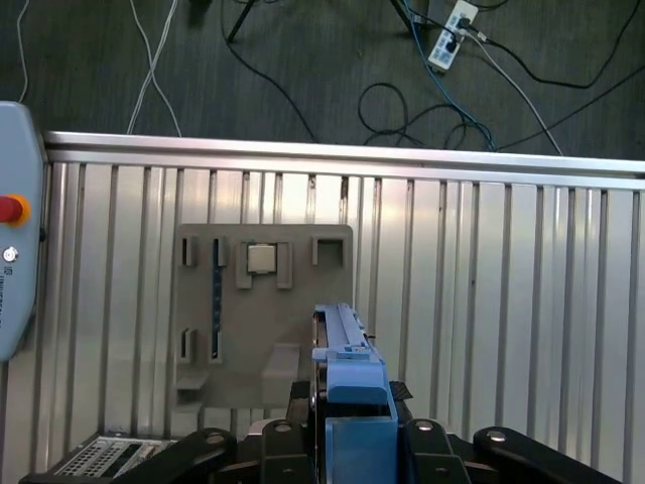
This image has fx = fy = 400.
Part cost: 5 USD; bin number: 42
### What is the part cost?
The part cost is 5 USD.

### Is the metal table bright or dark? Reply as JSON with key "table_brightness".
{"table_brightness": "bright"}

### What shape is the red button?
Round

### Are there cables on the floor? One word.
Yes

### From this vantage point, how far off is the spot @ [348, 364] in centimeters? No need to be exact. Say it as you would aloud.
Thirteen centimetres.

